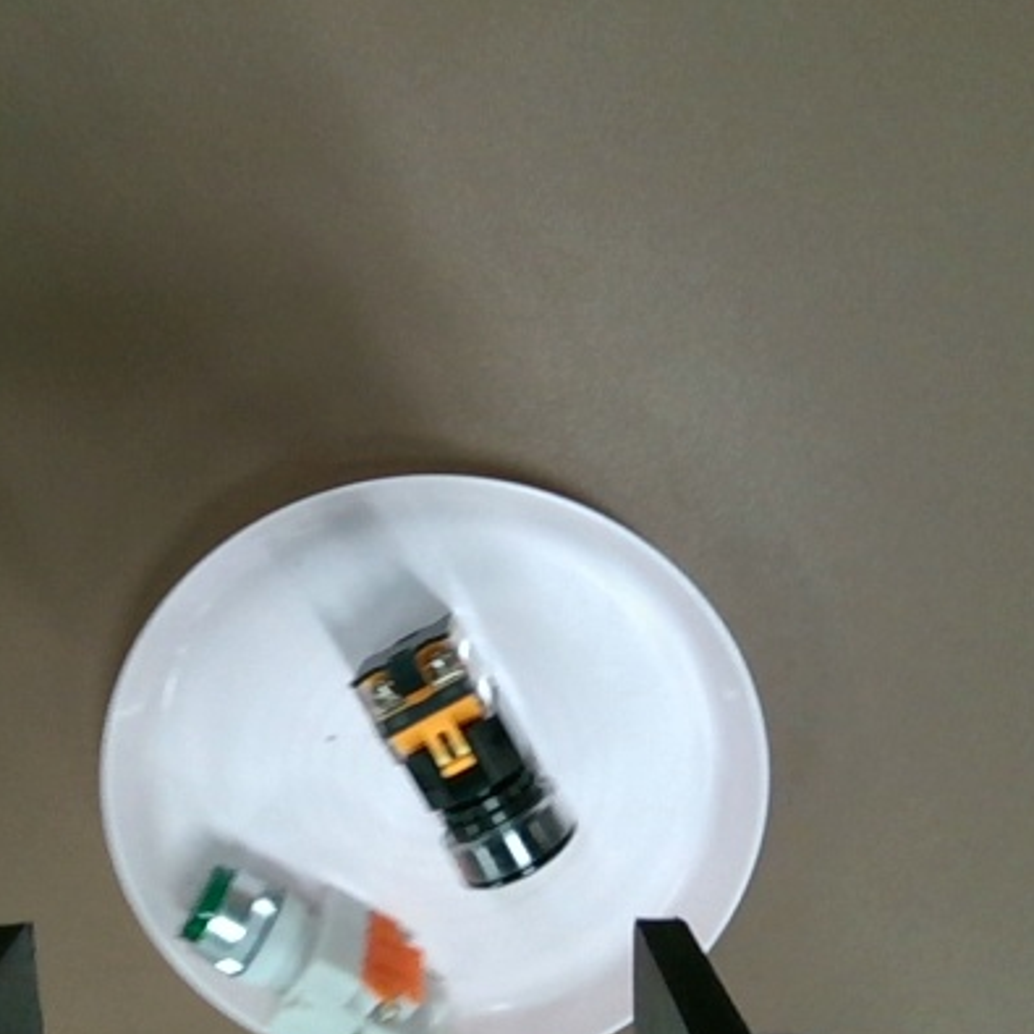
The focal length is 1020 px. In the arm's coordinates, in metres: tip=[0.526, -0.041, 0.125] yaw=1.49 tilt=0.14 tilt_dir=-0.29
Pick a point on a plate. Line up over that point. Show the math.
Plate: at (668, 632)
Going straight down, the gripper lands at: (367, 701)
Offset right in the image ≈ 0.083 m
Offset up in the image ≈ 0.011 m
Image right, in the arm's axes = (cos(yaw), sin(yaw)) = (cos(1.49), sin(1.49)) = (0.081, 0.997)
Image up, in the arm's axes = (-sin(yaw), cos(yaw)) = (-0.997, 0.081)
Move = offset right × image right + offset up × image up = 0.083 × (0.081, 0.997) + 0.011 × (-0.997, 0.081) = (-0.004, 0.084) m
New position = tip + move = (0.526, -0.041) + (-0.004, 0.084) = (0.522, 0.043) m
Distance to move = √((-0.004)² + 0.084²) = 0.084 m
Lined up before the move (within 0.02 m)? 0.084 ≥ 0.02, so no
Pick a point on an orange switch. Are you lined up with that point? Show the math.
Orange switch: at (462, 749)
Going straight down, the gripper lands at: (367, 701)
Offset right in the image ≈ 0.025 m
Offset up in the image ≈ -0.010 m
Image right, in the arm's axes = (cos(yaw), sin(yaw)) = (cos(1.49), sin(1.49)) = (0.081, 0.997)
Image up, in the arm's axes = (-sin(yaw), cos(yaw)) = (-0.997, 0.081)
Move = offset right × image right + offset up × image up = 0.025 × (0.081, 0.997) + (-0.010) × (-0.997, 0.081) = (0.012, 0.024) m
New position = tip + move = (0.526, -0.041) + (0.012, 0.024) = (0.538, -0.017) m
Distance to move = √(0.012² + 0.024²) = 0.027 m
Lined up (within 0.02 m)? 0.027 ≥ 0.02, so no
